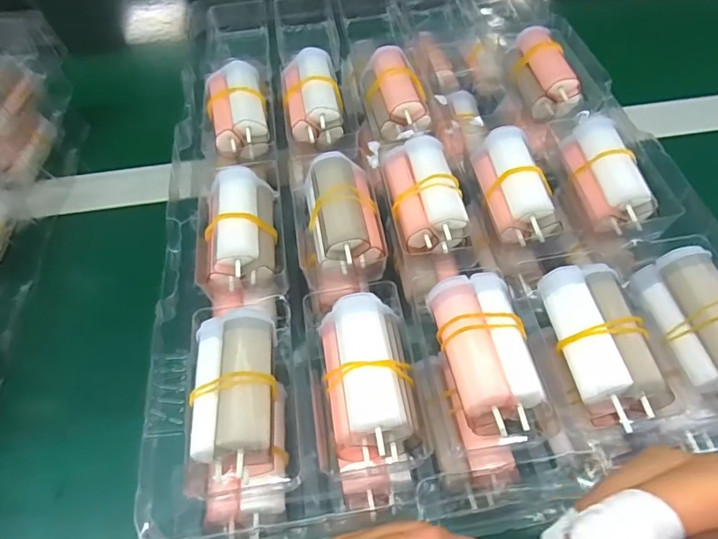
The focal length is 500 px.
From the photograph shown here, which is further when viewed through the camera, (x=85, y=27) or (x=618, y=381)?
(x=85, y=27)

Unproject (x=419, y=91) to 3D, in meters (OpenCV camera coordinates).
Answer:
(0.039, -0.115, 0.319)

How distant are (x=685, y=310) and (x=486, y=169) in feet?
0.405

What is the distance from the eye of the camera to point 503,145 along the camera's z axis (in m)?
0.282

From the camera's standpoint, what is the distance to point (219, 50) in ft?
1.288

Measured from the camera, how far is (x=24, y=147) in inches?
14.28

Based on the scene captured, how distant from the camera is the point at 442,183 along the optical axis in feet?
0.860

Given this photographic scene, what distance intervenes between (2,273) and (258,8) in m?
0.270

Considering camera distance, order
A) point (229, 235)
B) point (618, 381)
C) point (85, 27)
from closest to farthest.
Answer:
1. point (618, 381)
2. point (229, 235)
3. point (85, 27)

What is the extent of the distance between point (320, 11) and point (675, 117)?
1.502 m

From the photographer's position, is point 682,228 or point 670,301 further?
point 682,228

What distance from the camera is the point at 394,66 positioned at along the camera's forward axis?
32.4cm

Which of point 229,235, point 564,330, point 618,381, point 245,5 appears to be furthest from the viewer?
point 245,5

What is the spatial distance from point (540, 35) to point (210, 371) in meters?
0.302

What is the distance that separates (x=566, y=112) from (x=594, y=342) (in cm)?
17.6

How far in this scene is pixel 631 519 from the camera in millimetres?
128

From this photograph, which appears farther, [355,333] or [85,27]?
[85,27]

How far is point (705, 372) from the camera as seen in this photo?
0.689 ft

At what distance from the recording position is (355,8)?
418 millimetres

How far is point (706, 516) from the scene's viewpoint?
12.3 centimetres

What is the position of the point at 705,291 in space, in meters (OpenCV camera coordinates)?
(0.154, 0.010, 0.221)

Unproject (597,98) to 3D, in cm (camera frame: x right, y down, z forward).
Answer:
(15.2, -10.9, 31.5)

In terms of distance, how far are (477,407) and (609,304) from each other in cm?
7.9
